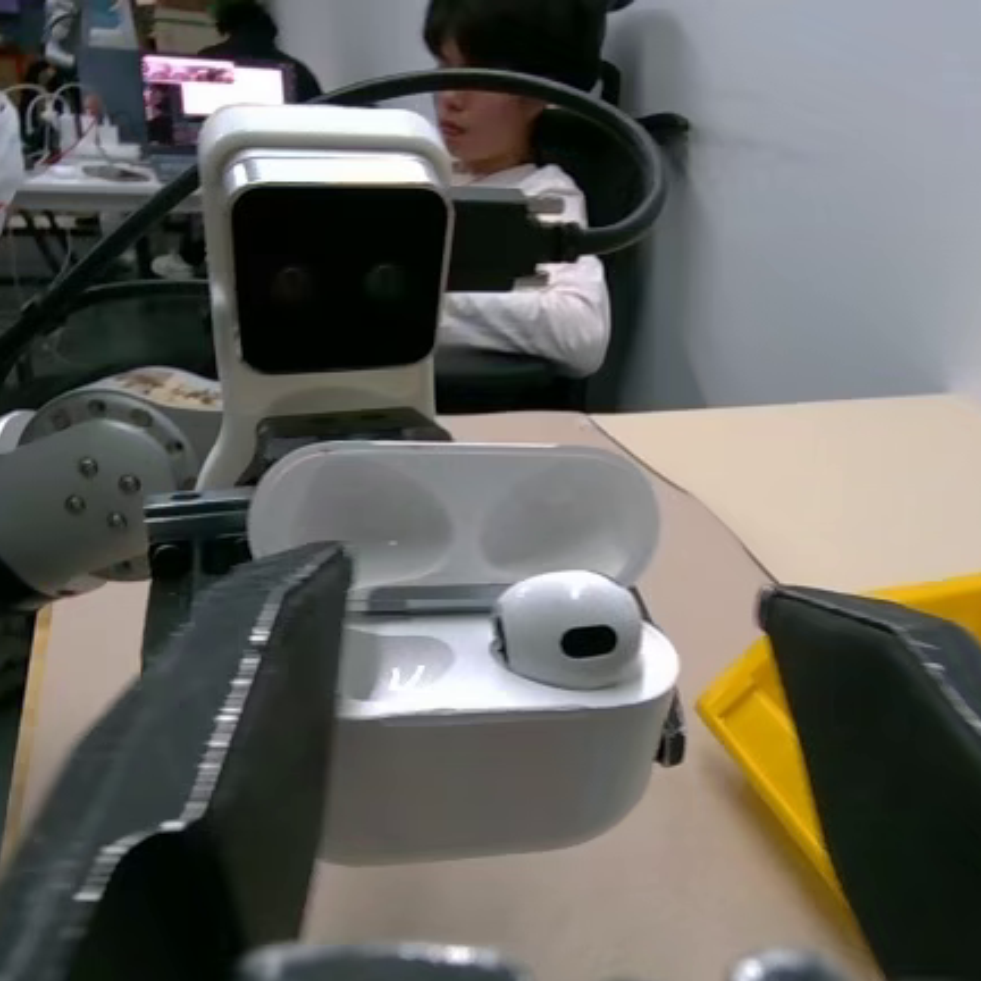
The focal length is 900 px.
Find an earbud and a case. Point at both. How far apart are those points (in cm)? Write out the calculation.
Earbud: pixel (568, 625), depth ≈ 10.8 cm
Case: pixel (464, 759), depth ≈ 10.8 cm
Offset in the image plane ≈ 2.0 cm
Depth offset = 10.8 - 10.8 = 0.0 cm
Distance = √(offset in the image plane² + depth offset²) = √(2.0² + 0.0²) = 2.0 cm
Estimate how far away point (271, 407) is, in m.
0.18
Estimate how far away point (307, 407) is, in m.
0.19
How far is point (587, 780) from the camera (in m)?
0.11
